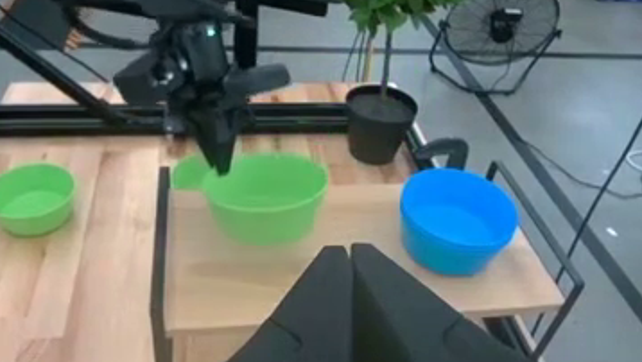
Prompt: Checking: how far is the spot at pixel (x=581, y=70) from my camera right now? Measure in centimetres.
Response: 325.7 cm.

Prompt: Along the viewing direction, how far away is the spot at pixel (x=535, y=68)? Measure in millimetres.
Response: 3199 mm.

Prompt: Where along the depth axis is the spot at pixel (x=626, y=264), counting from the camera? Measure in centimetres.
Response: 208.3 cm.

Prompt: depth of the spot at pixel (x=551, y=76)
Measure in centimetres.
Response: 316.1 cm.

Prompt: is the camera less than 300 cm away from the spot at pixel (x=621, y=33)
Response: No.

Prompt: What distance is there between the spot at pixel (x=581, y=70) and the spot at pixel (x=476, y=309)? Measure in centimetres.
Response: 306.7 cm.

